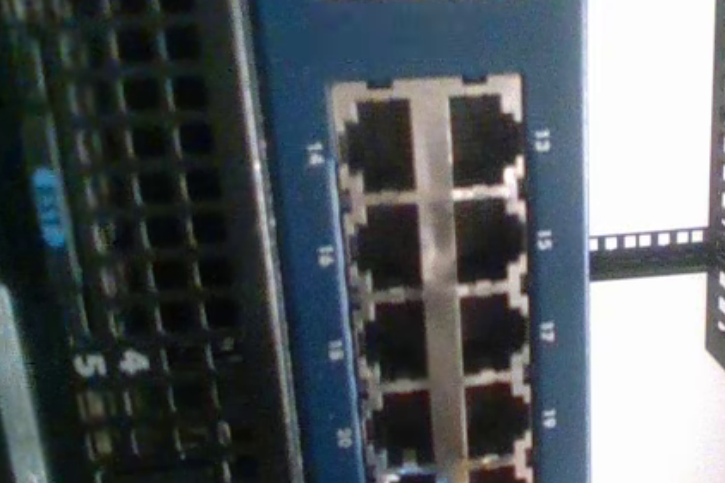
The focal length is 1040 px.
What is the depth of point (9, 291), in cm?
13.0
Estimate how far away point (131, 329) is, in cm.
13.6
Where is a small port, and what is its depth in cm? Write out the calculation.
Position in the image: (493, 330)
Opposite edges: (492, 296), (496, 368)
Apparent span = √((496 - 492)² + (368 - 296)²) = 72 px
True span ≈ 1.1 cm
Depth = focal length × true span / apparent span = 1040 × 1.1 / 72 = 15.9 cm
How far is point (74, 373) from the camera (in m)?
0.14
